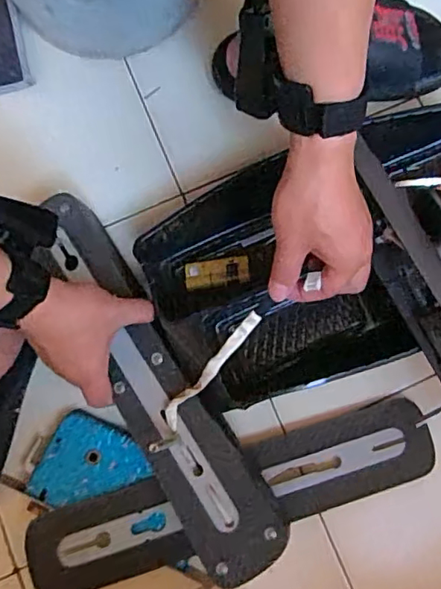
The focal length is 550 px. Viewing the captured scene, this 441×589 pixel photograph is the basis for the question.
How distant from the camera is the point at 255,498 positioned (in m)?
0.491

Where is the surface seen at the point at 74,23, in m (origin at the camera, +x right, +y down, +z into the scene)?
(-0.149, -0.287, 0.602)

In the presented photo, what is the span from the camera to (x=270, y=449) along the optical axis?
57.8 cm

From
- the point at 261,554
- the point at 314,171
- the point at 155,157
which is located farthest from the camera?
the point at 155,157

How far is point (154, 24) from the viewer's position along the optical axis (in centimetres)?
59.6

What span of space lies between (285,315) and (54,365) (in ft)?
0.783

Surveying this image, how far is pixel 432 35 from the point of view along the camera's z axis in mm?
549

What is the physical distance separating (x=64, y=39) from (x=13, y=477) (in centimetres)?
47.3

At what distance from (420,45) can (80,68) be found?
386mm

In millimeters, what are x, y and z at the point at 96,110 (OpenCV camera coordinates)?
(-137, -211, 654)

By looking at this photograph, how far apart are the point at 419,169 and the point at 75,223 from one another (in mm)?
374

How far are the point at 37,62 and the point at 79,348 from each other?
0.370 m

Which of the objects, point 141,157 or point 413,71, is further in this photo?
point 141,157

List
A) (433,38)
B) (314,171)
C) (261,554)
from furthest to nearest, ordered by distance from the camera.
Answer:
(433,38)
(261,554)
(314,171)

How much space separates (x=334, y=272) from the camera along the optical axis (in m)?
0.401

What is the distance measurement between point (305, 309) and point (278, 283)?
18.0 cm

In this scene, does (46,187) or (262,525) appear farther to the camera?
(46,187)

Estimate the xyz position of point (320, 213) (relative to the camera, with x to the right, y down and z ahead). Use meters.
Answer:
(0.071, -0.056, 0.371)

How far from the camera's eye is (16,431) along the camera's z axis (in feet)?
1.990

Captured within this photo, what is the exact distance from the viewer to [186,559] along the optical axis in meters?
0.563

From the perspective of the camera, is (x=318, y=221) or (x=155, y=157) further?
(x=155, y=157)

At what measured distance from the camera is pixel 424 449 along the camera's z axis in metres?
0.537

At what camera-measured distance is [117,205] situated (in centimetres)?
63.9
